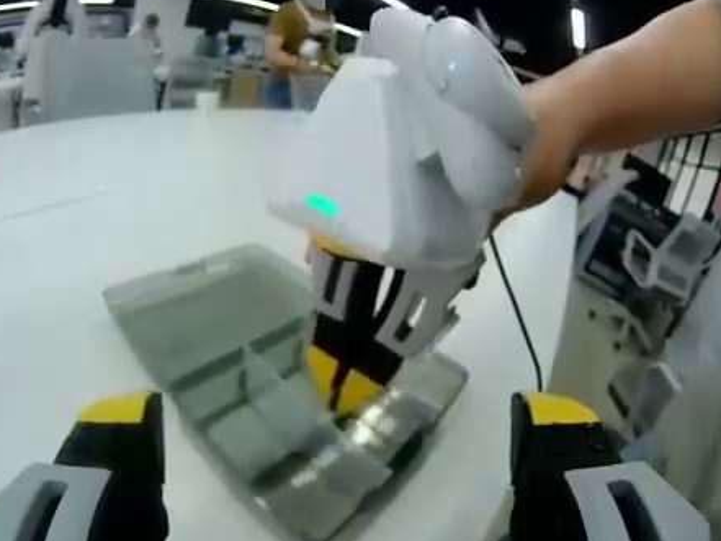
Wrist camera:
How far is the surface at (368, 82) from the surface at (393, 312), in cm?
10.7 cm
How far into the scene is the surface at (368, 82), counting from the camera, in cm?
8.3 cm
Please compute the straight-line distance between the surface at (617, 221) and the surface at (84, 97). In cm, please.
337.9 cm
